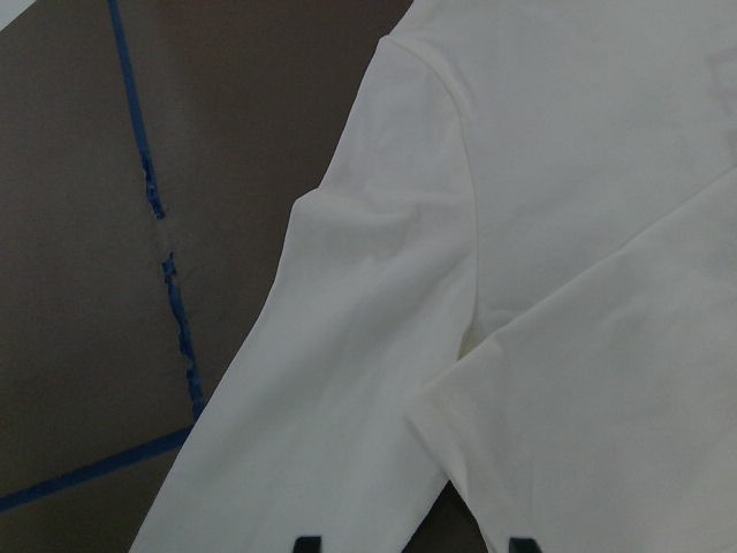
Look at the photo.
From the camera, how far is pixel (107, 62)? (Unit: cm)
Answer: 41
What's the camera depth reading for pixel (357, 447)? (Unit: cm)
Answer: 28
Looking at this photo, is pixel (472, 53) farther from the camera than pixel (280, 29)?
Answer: nope
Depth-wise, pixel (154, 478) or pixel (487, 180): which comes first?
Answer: pixel (487, 180)
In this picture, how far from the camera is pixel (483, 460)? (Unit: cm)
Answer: 25
